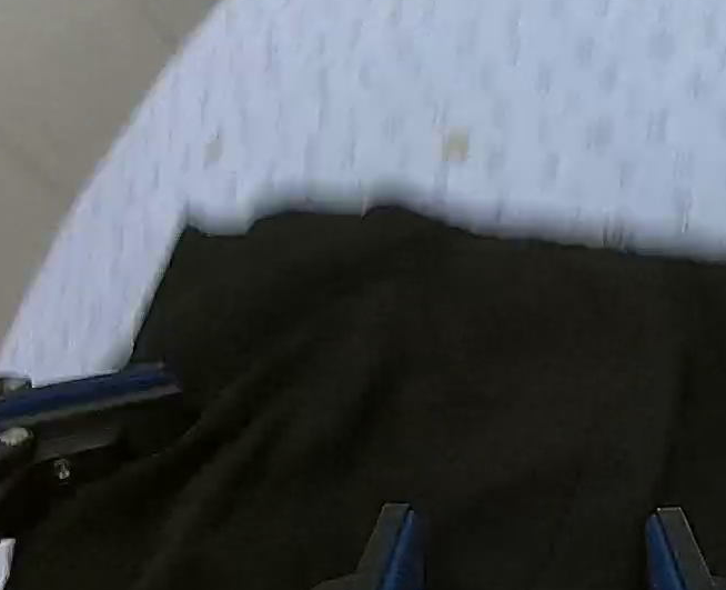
the surface at (377,166) camera range	44.2 centimetres
depth of the surface at (654,158)	34.9 centimetres
the surface at (44,159) or the surface at (717,273) farther away	the surface at (44,159)
camera range to the surface at (459,241)	30.9 centimetres
viewer distance to the surface at (260,121)	53.5 centimetres
the surface at (163,159) depth	57.8 centimetres
line length the surface at (44,159) to the surface at (654,158)	124.6 centimetres
